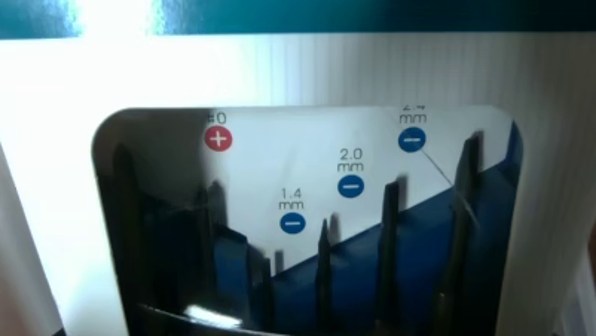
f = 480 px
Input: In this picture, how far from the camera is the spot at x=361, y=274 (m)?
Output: 0.079 m, roughly.
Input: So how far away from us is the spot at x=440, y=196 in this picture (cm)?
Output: Looks like 7.5 cm.
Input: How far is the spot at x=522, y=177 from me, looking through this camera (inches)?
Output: It's roughly 2.4 in from the lens.
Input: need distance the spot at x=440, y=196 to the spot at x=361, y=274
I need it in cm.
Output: My estimate is 1.8 cm.
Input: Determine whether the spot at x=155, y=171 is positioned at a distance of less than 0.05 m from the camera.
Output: no
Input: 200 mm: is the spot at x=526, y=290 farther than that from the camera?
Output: no
